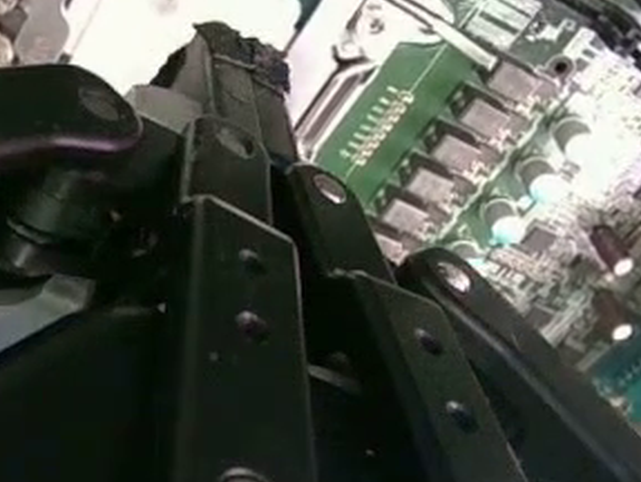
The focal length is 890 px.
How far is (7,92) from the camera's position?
0.097m

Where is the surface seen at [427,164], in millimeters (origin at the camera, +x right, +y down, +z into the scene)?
(24, -18, 213)

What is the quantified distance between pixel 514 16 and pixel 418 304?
0.112 meters

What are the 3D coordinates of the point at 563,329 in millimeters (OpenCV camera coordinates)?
(64, 23, 256)

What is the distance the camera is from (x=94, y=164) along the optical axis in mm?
102

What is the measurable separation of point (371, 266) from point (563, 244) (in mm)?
134

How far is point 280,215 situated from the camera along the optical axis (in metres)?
0.123

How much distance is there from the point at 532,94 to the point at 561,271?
5.4 cm

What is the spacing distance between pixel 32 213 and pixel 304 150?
111 mm

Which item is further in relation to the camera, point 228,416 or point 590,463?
point 590,463

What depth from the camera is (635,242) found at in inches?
9.27

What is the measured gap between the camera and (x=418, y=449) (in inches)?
3.27

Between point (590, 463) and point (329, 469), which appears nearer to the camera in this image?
point (329, 469)

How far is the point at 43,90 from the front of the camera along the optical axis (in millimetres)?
101

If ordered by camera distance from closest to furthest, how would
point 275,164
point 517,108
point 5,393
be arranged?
point 5,393
point 275,164
point 517,108

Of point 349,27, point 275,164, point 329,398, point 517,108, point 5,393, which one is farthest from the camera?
point 517,108

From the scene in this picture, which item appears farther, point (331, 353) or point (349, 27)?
point (349, 27)

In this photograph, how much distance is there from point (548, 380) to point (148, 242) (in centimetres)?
5.0

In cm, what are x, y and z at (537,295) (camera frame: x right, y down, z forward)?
(5.5, 1.3, 24.8)

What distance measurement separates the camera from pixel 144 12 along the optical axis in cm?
17.9

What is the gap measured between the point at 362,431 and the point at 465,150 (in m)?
0.129

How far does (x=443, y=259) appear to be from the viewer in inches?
5.02

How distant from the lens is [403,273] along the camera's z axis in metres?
0.125
